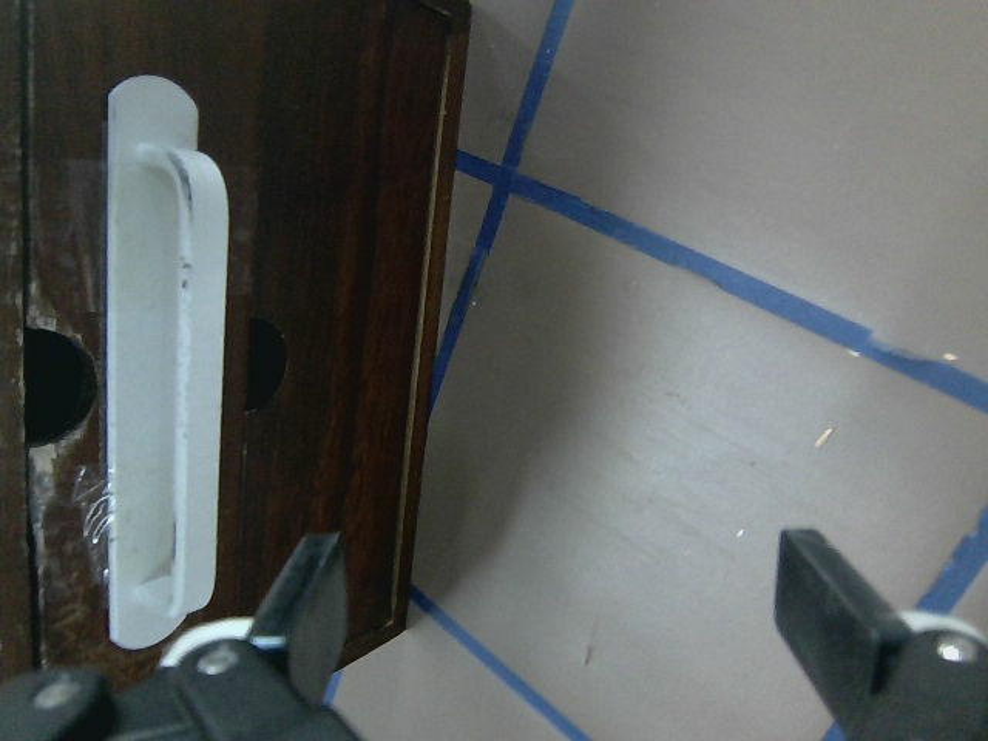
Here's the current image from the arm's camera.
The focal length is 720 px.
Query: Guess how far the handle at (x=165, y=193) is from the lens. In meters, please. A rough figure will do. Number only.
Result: 0.23
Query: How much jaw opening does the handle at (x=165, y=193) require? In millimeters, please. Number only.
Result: 39
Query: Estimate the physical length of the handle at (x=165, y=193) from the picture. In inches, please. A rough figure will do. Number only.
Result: 8
